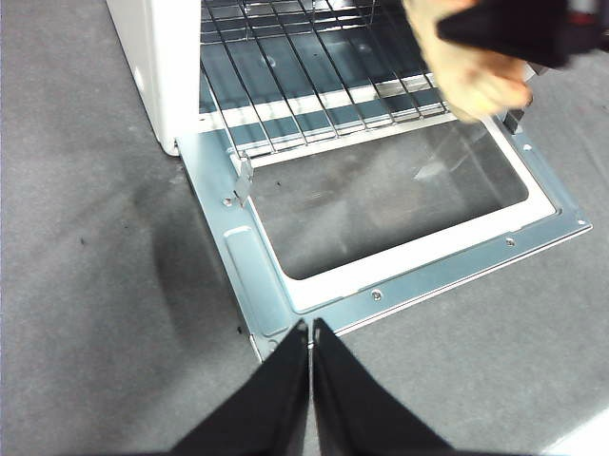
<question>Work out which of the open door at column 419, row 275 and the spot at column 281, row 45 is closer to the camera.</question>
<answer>open door at column 419, row 275</answer>
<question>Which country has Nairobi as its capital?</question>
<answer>Nairobi is the capital of Kenya.</answer>
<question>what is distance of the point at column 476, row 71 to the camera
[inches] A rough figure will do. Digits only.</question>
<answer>11</answer>
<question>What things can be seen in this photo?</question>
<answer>A toaster oven with its glass door open, a wire rack, a blurry tan object near dark gripper parts, and a dark grey surface.</answer>
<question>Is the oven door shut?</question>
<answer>No, it's open.</answer>
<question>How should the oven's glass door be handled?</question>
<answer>Move it gently, without pressing down hard.</answer>
